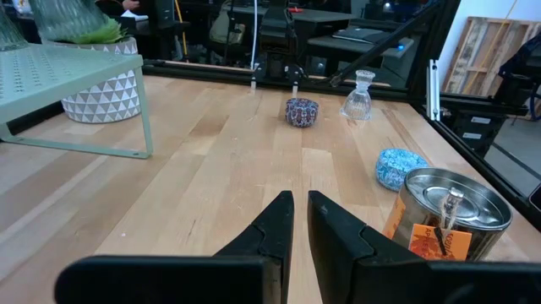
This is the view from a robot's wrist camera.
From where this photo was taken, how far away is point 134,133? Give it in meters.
0.451m
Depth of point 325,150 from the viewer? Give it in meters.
0.458m
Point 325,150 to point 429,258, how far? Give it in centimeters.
26.8cm
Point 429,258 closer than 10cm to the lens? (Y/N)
N
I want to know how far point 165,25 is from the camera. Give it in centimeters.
221.7cm
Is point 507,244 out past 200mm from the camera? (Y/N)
Y
